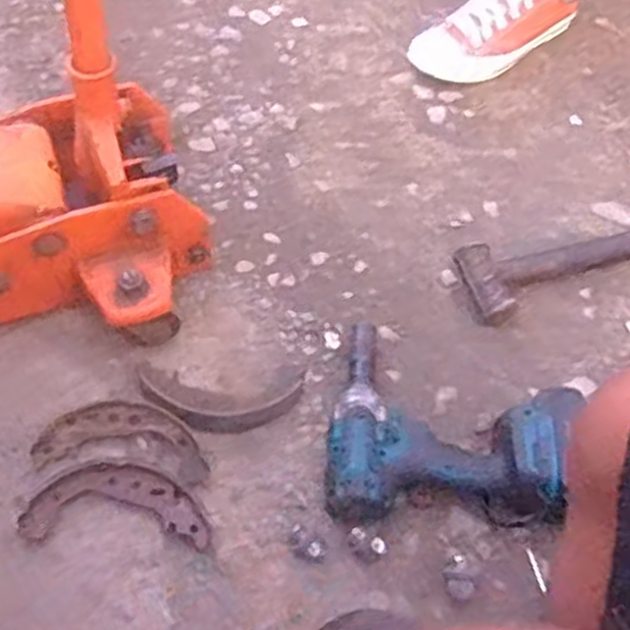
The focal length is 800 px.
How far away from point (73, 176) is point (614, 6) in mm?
828

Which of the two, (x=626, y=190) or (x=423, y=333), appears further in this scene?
(x=626, y=190)

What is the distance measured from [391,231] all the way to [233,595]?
0.465m

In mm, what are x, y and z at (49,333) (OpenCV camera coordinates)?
(-285, 20, 823)

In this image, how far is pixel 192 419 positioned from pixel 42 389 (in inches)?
6.53

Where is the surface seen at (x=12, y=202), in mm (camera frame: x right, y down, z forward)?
(-289, -107, 731)

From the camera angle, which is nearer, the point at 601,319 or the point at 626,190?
the point at 601,319

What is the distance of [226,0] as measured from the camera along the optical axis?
47.01 inches

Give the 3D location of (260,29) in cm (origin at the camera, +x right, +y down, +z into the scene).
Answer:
(-8.4, -41.7, 116.2)

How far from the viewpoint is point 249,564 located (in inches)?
28.94

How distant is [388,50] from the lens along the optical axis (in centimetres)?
112.7

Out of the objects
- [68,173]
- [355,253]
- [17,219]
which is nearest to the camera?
[17,219]

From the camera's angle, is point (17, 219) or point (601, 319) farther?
point (601, 319)

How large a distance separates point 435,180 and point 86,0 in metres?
0.498

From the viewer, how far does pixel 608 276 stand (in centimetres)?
94.1

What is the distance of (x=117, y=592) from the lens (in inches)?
27.37

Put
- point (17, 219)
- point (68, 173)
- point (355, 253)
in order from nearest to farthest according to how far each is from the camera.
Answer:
1. point (17, 219)
2. point (68, 173)
3. point (355, 253)

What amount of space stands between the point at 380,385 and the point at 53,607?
38.6cm

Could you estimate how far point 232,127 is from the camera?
1.042 meters

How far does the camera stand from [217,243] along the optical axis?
93.7 centimetres

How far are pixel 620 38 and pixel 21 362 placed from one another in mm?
931

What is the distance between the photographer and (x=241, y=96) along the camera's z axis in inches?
42.52

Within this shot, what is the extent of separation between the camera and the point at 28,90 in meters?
1.050
